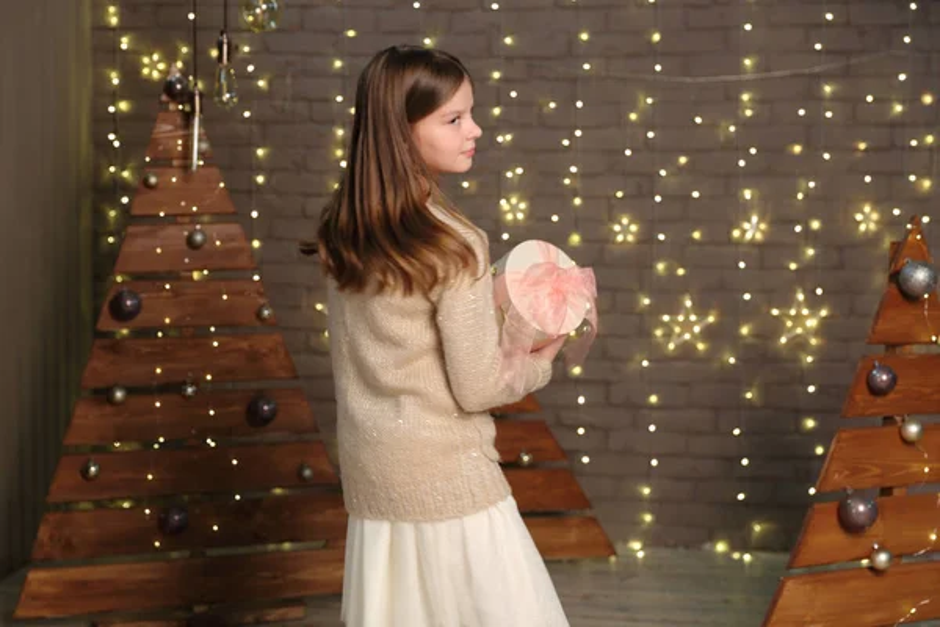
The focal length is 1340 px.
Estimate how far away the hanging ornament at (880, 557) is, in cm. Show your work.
Edges: (885, 548), (875, 571)
Actual span ~ 6.1 cm
Span in the image = sqrt((885 - 875)**2 + (571 - 548)**2) = 25 px
Depth = focal length * actual span / span in the image = 1340 * 6.1 / 25 = 327.0 cm
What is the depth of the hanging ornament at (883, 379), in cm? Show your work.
Edges: (875, 361), (875, 396)
Actual span ~ 8.7 cm
Span in the image = 396 - 361 = 35 px
Depth = focal length * actual span / span in the image = 1340 * 8.7 / 35 = 333.1 cm
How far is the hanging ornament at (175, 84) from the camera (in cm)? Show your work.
Edges: (174, 65), (174, 103)
Actual span ~ 10.2 cm
Span in the image = 103 - 65 = 38 px
Depth = focal length * actual span / span in the image = 1340 * 10.2 / 38 = 359.7 cm
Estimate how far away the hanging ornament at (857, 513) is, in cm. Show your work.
Edges: (857, 492), (857, 534)
Actual span ~ 10.1 cm
Span in the image = 534 - 492 = 42 px
Depth = focal length * actual span / span in the image = 1340 * 10.1 / 42 = 322.2 cm
